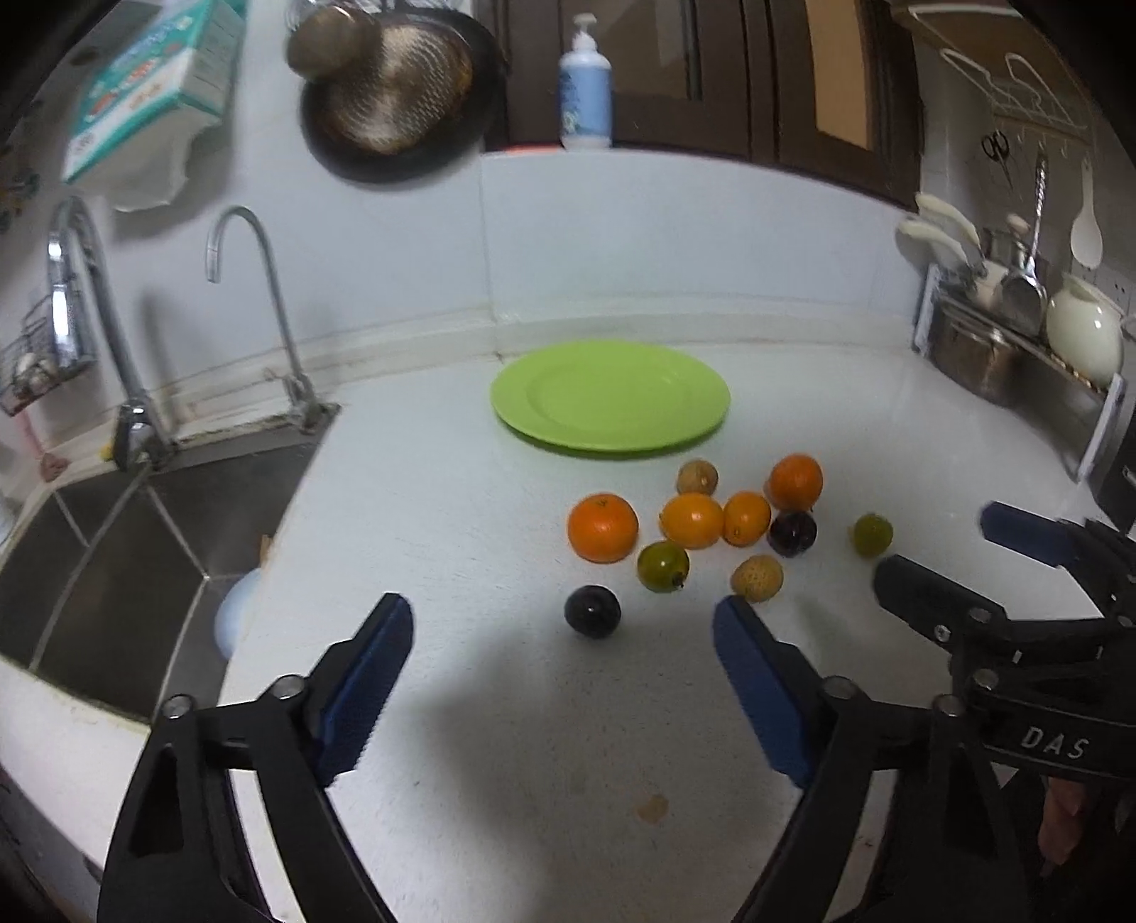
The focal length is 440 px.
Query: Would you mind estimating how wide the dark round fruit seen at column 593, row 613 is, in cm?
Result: 2.8 cm.
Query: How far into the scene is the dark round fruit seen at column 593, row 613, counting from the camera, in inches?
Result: 7.9 in.
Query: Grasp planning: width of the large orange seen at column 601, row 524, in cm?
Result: 4.0 cm.
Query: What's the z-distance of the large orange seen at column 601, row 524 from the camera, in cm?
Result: 23.7 cm.
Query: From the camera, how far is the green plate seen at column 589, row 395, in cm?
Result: 41.0 cm.
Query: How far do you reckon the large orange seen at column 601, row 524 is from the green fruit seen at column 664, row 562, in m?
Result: 0.040 m.
